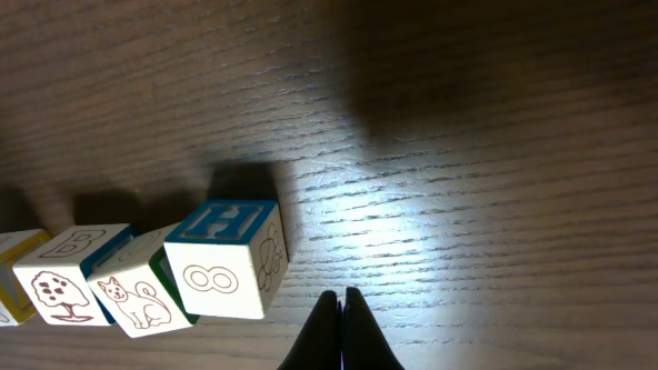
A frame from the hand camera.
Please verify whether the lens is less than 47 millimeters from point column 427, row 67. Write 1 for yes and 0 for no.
0
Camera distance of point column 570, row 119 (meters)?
Roughly 0.105 meters.
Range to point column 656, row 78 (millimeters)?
97 millimeters or so.
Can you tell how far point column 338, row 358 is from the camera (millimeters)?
78 millimeters or so.
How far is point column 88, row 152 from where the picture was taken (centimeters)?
Maybe 14.1 centimeters.
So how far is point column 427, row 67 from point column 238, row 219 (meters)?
Best guess: 0.078 meters.
